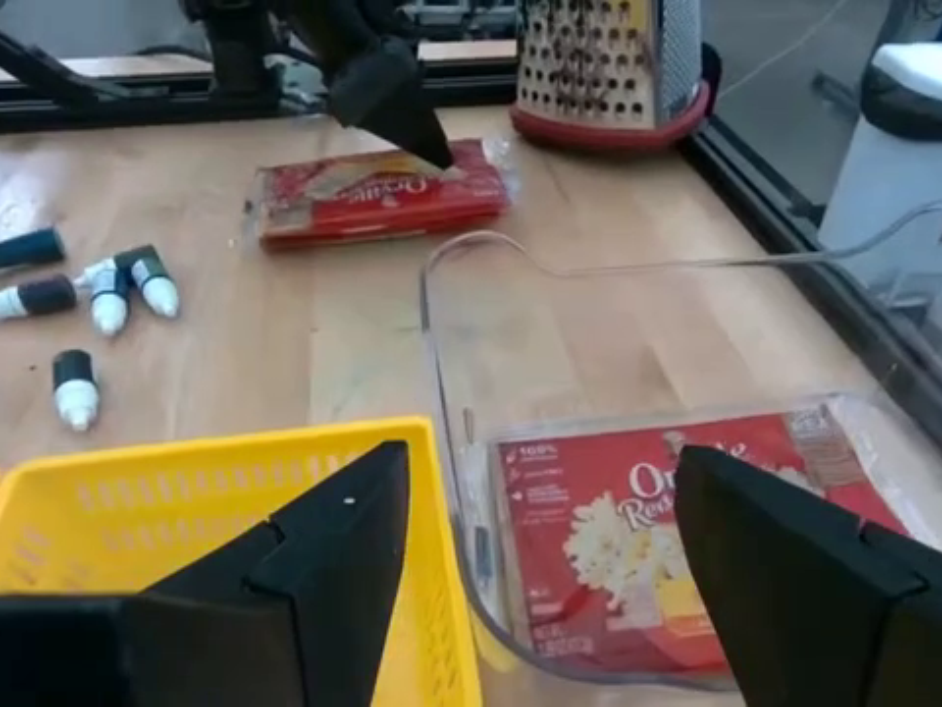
versus the popcorn bag at <607, 609>, is the red food packet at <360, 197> farther or closer in camera depth?
farther
In the picture, would the red food packet be moved right or left to get to the popcorn bag at <607, 609>?
right
From the red food packet, is the popcorn bag at <607, 609> down or up in the frame?
down
